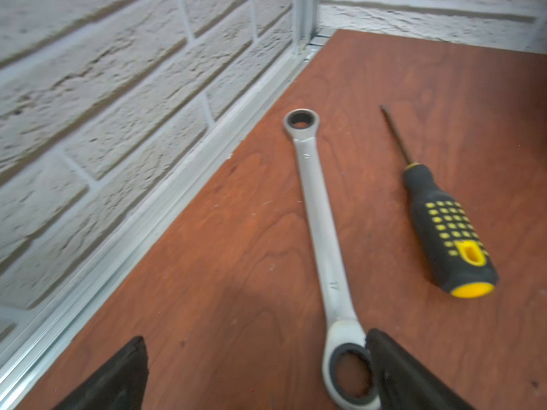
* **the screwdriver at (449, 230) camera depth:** 14.1 cm
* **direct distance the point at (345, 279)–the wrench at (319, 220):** 4.3 cm
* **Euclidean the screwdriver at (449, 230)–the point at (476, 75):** 21.9 cm
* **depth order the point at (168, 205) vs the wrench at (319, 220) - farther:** the point at (168, 205)
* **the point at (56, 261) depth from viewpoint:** 19.9 cm
